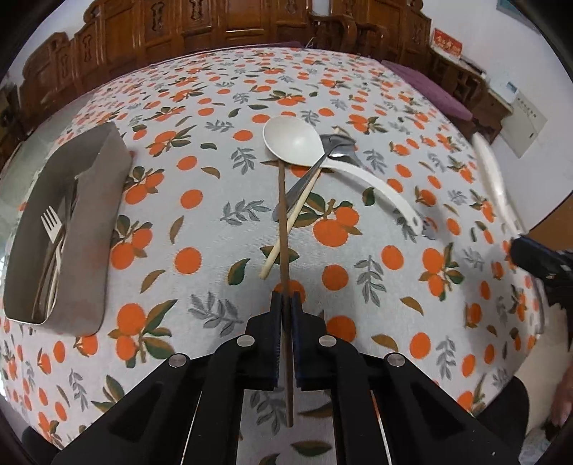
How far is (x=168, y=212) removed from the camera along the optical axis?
167 mm

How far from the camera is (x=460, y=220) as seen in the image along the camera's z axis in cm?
19.0

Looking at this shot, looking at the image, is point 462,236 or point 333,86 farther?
point 333,86

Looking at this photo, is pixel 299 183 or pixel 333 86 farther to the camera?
pixel 333 86

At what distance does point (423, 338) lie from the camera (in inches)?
5.25

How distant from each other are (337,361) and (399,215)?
0.16 meters

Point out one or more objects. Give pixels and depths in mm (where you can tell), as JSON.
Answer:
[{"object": "fork", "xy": [51, 220]}, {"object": "gray tray", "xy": [91, 228]}, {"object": "brown chopstick", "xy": [284, 228], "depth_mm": 161}, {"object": "ladle", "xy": [292, 144], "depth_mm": 192}]

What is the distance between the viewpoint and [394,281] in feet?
0.50

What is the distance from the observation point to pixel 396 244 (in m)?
0.17

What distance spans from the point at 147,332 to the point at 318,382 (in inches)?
4.87

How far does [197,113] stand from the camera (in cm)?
23.8

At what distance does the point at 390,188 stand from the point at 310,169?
72mm

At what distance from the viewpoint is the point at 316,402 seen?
113mm

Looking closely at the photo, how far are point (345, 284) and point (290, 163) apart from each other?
0.401 feet

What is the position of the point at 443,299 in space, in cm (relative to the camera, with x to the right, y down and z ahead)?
(13.4, 4.8, 14.8)

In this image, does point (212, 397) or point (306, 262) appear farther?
point (306, 262)

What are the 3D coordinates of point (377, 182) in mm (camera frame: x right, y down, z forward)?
(76, -50, 167)

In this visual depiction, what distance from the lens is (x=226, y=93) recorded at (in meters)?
0.27
